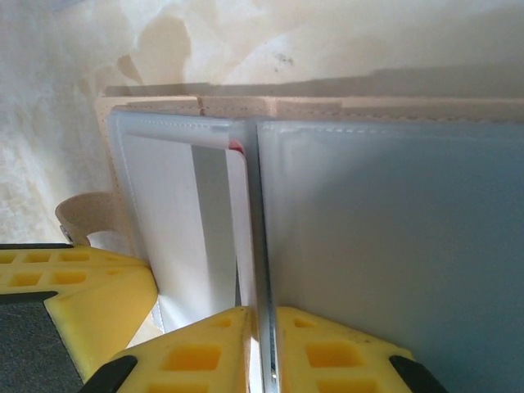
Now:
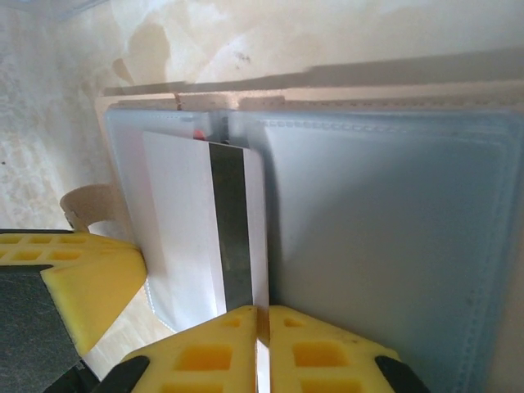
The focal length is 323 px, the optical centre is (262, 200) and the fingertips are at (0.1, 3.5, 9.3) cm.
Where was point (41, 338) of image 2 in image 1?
[44, 375]
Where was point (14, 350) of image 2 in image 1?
[13, 390]
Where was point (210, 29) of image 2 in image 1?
[243, 26]
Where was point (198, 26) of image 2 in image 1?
[228, 22]
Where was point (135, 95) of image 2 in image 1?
[145, 96]
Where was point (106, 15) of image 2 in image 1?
[112, 6]
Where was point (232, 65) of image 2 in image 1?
[270, 68]
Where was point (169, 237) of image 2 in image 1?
[186, 255]
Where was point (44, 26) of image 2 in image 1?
[33, 16]
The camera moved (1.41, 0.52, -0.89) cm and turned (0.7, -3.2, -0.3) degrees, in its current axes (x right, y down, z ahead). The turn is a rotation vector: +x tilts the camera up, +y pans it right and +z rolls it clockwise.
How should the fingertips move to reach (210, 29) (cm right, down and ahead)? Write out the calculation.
Same point in image 1: (243, 26)
Lens distortion: small
With the camera's turn undone = (243, 26) rotated by (-0.7, 3.2, 0.3) degrees = (262, 31)
Disparity in x = 262 − 210 = 52 px
Pixels from centre = 262 − 262 = 0 px
Depth = (focal length × move right − pixels from centre × move ahead) ÷ disparity = (323 × 1.41 − 0 × (-0.89)) ÷ 52 = (455.43 − 0) ÷ 52 = 455.43 ÷ 52 = 8.8 cm
Right of the camera = (x − centre x) × depth ÷ focal length = (210 − 262) × 8.8 ÷ 323 = -1.4 cm
Down from the camera = (y − centre y) × depth ÷ focal length = (29 − 200) × 8.8 ÷ 323 = -4.7 cm
From the fingertips = (right, down, depth) − fingertips = (-1.4, -4.7, 8.8) − (0.1, 3.5, 9.3) = (-1.5, -8.2, -0.5) cm
Between the fingers? no
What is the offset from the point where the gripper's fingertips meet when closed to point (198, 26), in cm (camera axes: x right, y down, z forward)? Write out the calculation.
Same point in image 1: (228, 22)
Lens distortion: small
With the camera's turn undone = (228, 22) rotated by (-0.7, 3.2, 0.3) degrees = (247, 28)
Disparity in x = 247 − 198 = 49 px
Pixels from centre = 247 − 262 = -15 px
Depth = (focal length × move right − pixels from centre × move ahead) ÷ disparity = (323 × 1.41 − (-15) × (-0.89)) ÷ 49 = (455.43 − 13.35) ÷ 49 = 442.08 ÷ 49 = 9.0 cm
Right of the camera = (x − centre x) × depth ÷ focal length = (198 − 262) × 9.0 ÷ 323 = -1.8 cm
Down from the camera = (y − centre y) × depth ÷ focal length = (26 − 200) × 9.0 ÷ 323 = -4.8 cm
From the fingertips = (right, down, depth) − fingertips = (-1.8, -4.8, 9.0) − (0.1, 3.5, 9.3) = (-1.9, -8.3, -0.3) cm
Between the fingers? no
